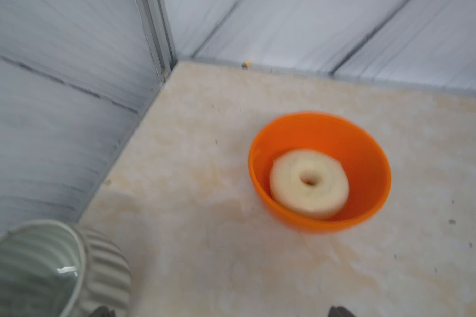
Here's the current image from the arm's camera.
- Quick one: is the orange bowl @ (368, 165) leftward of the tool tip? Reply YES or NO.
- NO.
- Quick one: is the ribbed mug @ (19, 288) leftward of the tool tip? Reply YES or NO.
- YES.
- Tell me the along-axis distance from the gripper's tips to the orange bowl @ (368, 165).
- 0.118 m.
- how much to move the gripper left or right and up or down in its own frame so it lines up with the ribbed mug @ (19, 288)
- Left: 0.143 m, down: 0.052 m.
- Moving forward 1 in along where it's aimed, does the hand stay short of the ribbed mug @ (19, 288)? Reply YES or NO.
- YES.
